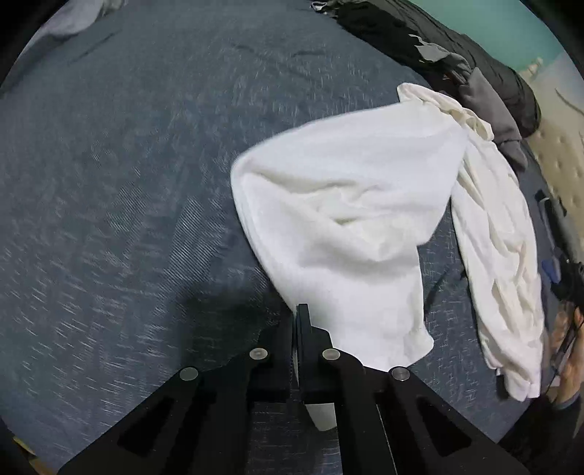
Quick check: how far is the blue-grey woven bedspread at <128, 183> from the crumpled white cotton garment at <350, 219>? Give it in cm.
Best guess: 15.4 centimetres.

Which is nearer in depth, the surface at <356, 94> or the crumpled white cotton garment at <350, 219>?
I'd say the crumpled white cotton garment at <350, 219>.

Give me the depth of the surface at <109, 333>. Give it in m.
0.091 metres or so.

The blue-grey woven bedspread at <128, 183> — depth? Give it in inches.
Estimated at 4.6 inches.

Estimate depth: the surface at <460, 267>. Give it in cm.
Somewhere near 19.3 centimetres.

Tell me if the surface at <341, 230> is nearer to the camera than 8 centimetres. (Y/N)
N

